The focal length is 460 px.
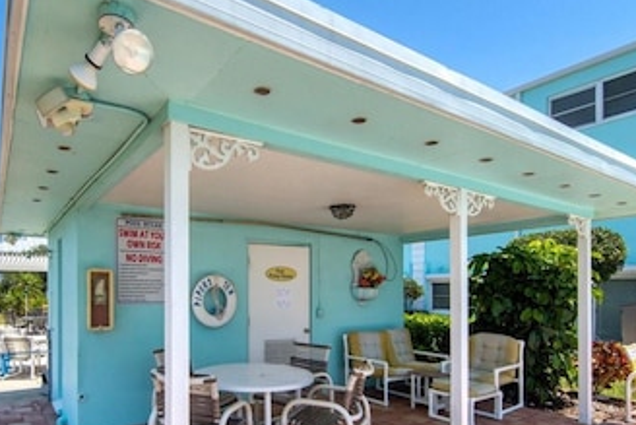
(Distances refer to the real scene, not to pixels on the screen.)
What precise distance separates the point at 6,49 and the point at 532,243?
21.7 ft

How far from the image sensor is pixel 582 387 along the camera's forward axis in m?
5.61

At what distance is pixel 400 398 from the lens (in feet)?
21.0

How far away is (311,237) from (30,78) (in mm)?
4939

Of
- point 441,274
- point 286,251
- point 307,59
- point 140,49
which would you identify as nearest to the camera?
point 140,49

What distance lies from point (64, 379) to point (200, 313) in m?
1.75

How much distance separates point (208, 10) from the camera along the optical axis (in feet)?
5.50

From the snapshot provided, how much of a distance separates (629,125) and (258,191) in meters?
11.4

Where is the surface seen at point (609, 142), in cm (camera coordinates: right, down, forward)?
(698, -161, 1309)

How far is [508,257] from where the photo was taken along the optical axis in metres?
6.80

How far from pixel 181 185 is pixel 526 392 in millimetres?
5808

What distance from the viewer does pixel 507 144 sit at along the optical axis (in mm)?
3508

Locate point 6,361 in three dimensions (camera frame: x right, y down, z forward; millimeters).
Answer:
(-5567, 2652, 7112)

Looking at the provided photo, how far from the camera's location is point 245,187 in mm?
4177

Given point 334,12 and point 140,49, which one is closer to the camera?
point 140,49

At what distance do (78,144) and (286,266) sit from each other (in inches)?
149

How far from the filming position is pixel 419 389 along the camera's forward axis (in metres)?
6.44

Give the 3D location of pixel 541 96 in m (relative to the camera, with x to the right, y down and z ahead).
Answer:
(5.88, -3.07, 14.29)

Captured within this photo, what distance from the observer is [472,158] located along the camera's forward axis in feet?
12.4

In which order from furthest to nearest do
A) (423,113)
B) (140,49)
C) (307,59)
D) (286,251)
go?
(286,251), (423,113), (307,59), (140,49)

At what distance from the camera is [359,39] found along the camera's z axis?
2.29 metres

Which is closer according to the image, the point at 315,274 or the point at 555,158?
the point at 555,158

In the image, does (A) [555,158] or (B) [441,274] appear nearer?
(A) [555,158]
